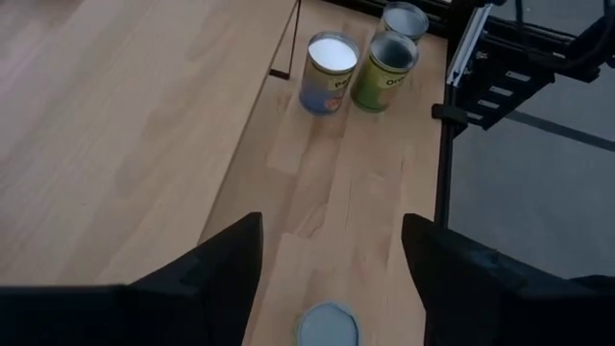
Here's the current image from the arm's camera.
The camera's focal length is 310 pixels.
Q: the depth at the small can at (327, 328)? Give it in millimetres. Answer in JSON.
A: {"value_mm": 313}
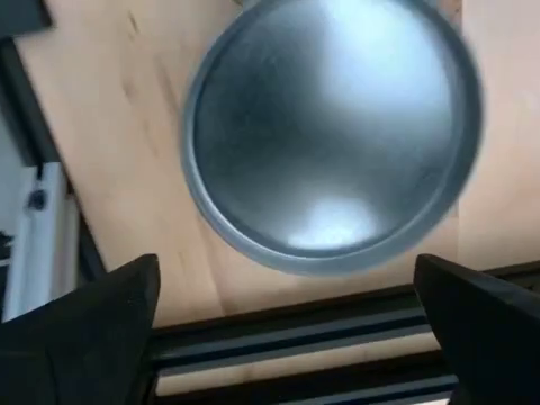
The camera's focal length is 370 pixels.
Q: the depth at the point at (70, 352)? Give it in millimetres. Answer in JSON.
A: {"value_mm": 63}
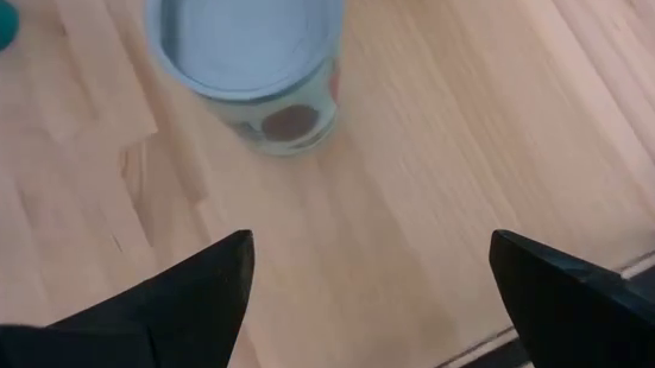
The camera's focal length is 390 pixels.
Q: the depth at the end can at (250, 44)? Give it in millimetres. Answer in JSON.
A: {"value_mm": 126}
